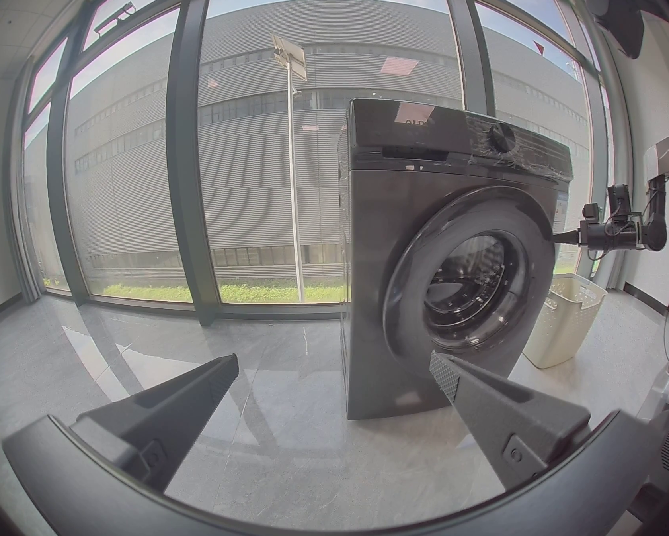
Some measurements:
The spot at pixel (480, 362) and the spot at pixel (256, 68): distance?
A. 31 in
B. 58 in
B.
The spot at pixel (460, 336) and the spot at pixel (195, 156): distance?
A. 52 in
B. 83 in
A.
The spot at pixel (231, 208) and the spot at pixel (153, 283): distance?
A. 18 in
B. 32 in
C. 11 in
D. 6 in
B.
Looking at this photo, is the spot at pixel (460, 336) or the spot at pixel (256, 68) farther from where the picture was taken?
A. the spot at pixel (256, 68)
B. the spot at pixel (460, 336)
A.
Am I right that the spot at pixel (480, 362) is closer to the camera than the spot at pixel (195, 156), or not?
A. No
B. Yes
B.
depth of the spot at pixel (231, 208)
A. 37 in
B. 7 in
C. 22 in
D. 12 in
A.
Camera-to-spot at pixel (179, 309) range?
A. 20 in
B. 29 in
C. 43 in
D. 63 in
C.
